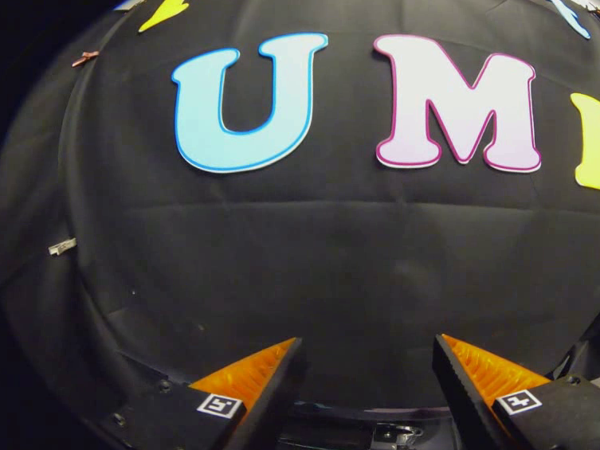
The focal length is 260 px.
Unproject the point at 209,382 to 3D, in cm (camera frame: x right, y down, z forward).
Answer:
(-4.8, 7.8, 9.3)

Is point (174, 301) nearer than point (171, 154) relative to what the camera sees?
No

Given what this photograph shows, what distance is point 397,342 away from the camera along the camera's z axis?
0.50 m

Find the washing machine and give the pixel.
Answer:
(364, 440)

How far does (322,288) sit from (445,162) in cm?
35.7

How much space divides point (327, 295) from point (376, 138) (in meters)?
0.34

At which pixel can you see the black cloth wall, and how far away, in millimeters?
(364,260), 464 millimeters

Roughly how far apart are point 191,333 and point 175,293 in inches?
5.48

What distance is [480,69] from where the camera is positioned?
325 millimetres

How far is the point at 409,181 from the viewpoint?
1.361 ft

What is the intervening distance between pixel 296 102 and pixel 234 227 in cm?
27.7

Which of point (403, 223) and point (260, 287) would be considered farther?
point (260, 287)

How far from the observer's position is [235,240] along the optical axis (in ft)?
1.61

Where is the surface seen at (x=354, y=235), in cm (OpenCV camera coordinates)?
(9.7, 2.1, 45.5)

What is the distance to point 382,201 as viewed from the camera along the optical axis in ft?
1.42

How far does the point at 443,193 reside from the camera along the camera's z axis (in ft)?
1.34

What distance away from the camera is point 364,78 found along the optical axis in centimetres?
37.8

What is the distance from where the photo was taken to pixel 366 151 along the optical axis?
41.3cm

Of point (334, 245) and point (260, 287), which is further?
point (260, 287)
